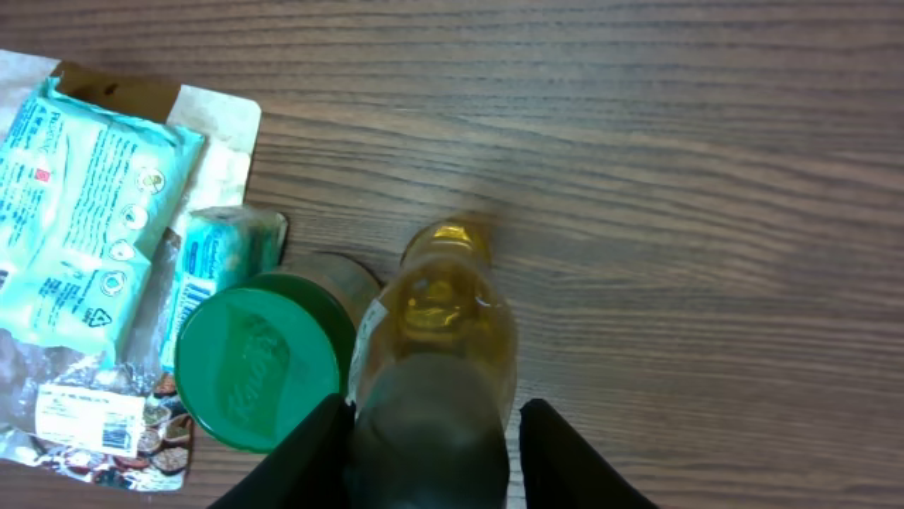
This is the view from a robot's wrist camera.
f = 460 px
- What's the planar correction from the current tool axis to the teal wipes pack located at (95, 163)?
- 0.166 metres left / 0.021 metres up
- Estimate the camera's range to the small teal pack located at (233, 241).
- 0.200 metres
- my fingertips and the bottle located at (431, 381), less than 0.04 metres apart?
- yes
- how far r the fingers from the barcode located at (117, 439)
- 0.246 metres
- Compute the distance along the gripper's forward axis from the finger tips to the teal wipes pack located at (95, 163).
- 0.137 metres
